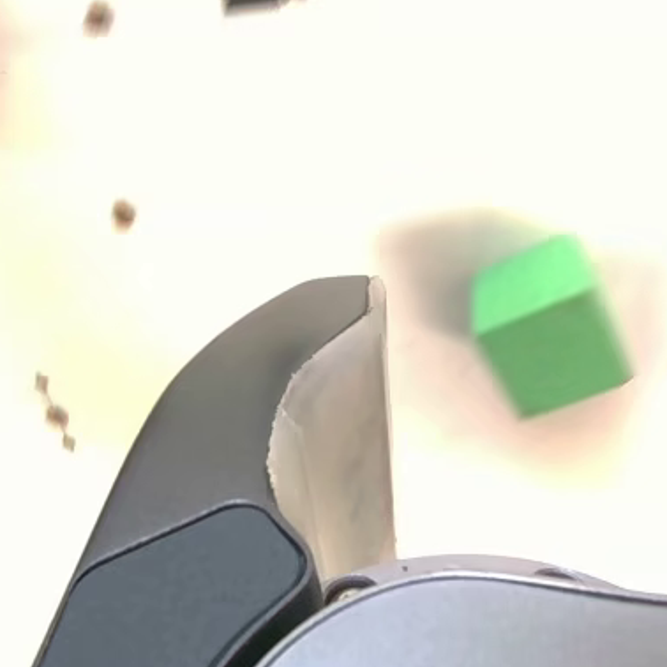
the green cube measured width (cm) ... 4.0
